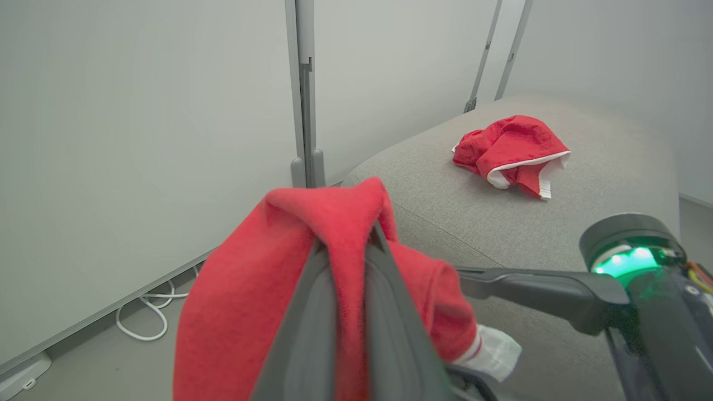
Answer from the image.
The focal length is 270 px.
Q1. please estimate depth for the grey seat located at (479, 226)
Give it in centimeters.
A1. Roughly 41.1 cm from the viewpoint.

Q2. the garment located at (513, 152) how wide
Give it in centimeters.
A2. I'd put it at 15.4 cm.

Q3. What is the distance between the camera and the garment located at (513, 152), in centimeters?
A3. 42.0 cm or so.

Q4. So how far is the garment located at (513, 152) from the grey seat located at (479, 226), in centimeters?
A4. Estimated: 12.8 cm.

